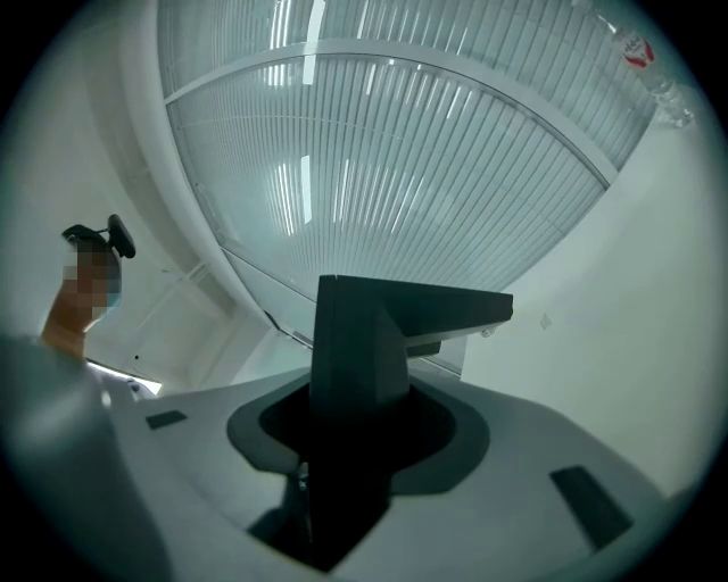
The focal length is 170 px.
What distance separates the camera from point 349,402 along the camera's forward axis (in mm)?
71

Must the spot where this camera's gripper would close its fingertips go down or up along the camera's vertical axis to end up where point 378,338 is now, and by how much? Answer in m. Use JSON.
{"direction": "up", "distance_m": 0.028}

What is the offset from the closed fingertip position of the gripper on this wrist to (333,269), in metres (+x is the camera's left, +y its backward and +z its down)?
(0.117, -0.594, -0.124)

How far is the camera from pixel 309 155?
0.395 m

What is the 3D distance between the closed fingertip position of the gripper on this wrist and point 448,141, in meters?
0.419

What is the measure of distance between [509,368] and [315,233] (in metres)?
0.685

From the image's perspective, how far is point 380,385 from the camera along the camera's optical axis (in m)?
0.075

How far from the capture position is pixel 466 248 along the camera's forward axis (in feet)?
1.336

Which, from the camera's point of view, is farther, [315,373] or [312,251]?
[312,251]

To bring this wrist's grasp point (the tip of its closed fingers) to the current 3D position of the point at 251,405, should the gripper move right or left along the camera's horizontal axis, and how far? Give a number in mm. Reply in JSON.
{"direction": "left", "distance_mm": 39}

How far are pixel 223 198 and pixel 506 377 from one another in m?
1.235

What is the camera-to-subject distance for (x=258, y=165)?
18.59 inches

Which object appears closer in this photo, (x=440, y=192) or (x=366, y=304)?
(x=366, y=304)

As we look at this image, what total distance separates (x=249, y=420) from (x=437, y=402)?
7.4cm

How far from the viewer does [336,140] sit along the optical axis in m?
0.347

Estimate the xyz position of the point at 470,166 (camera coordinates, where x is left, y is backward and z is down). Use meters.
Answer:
(-0.219, -0.278, -0.249)

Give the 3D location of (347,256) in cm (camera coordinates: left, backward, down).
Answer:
(5.9, -61.2, -11.1)

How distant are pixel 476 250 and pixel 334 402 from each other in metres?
0.472

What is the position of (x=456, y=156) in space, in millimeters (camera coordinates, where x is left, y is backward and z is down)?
(-189, -276, -267)

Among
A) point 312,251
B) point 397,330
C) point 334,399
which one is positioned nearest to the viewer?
point 334,399

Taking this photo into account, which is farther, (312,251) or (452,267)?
(312,251)

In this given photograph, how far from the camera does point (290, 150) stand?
15.78 inches

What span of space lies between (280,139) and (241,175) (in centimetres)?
27.9

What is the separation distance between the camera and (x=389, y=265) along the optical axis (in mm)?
562

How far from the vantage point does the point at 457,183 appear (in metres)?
0.314

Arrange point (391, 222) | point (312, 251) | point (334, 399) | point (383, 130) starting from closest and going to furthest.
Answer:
point (334, 399), point (383, 130), point (391, 222), point (312, 251)
